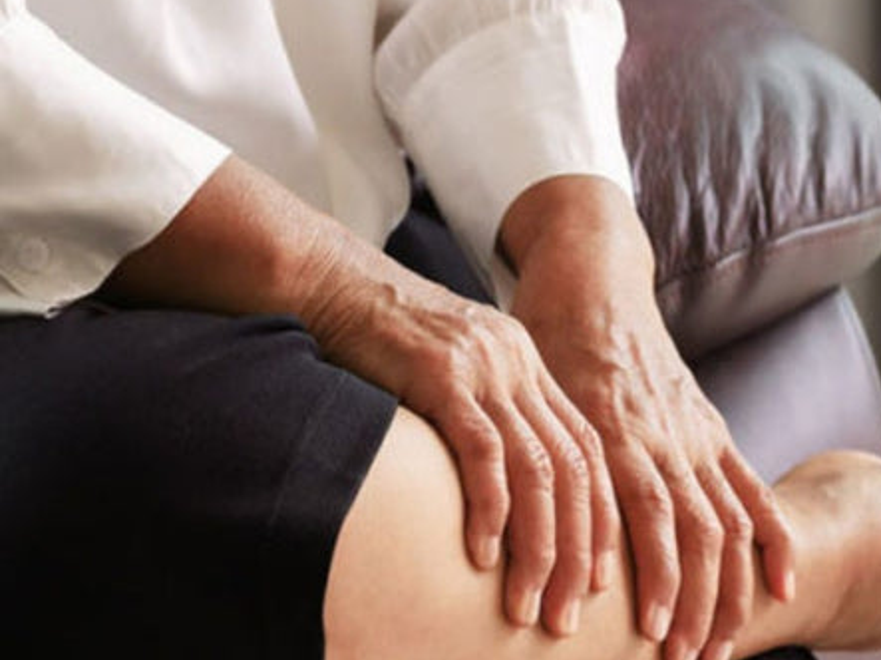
Taking 0.5 metres as the threshold, is the spot at pixel <253, 631> beyond it from the camera? Yes or no?

yes

how far away is the shirt cuff seen at <514, 122> from the spot at pixel <253, 631>
Report lengths in meters.

0.358 metres

From the camera, how far is the shirt cuff seen at <514, 122>, in meters?

1.333 metres

Camera distance of the spot at pixel <760, 579>, in meters?

1.165 metres

